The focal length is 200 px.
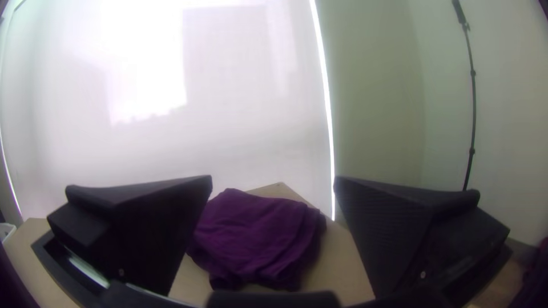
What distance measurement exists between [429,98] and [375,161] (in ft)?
2.28

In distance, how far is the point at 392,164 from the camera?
1063 mm

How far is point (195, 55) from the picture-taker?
601 mm

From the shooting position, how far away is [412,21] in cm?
102.9

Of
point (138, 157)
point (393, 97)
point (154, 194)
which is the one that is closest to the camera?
point (154, 194)

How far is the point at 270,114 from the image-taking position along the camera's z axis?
732 millimetres

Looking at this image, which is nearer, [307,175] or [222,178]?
[222,178]

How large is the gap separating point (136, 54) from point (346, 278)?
2.674 feet

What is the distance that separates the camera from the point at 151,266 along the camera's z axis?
0.05m

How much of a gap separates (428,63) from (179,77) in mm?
1520

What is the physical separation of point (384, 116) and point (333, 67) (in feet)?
1.47

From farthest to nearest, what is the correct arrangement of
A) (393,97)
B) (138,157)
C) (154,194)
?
1. (393,97)
2. (138,157)
3. (154,194)

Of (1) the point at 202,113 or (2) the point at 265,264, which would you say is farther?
(1) the point at 202,113

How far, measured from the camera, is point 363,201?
7.5 centimetres

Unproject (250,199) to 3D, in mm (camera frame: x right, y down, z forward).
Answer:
(-56, 160, 435)

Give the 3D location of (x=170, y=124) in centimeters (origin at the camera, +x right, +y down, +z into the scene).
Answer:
(-35.4, -2.1, 60.1)

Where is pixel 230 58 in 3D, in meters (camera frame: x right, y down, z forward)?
(-0.154, -0.256, 0.650)

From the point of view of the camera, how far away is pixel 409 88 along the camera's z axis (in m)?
1.06

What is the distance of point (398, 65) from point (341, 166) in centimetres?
74.4

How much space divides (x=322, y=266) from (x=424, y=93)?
4.753ft

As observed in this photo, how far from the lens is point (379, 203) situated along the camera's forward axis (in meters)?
0.06

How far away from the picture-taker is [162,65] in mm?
561
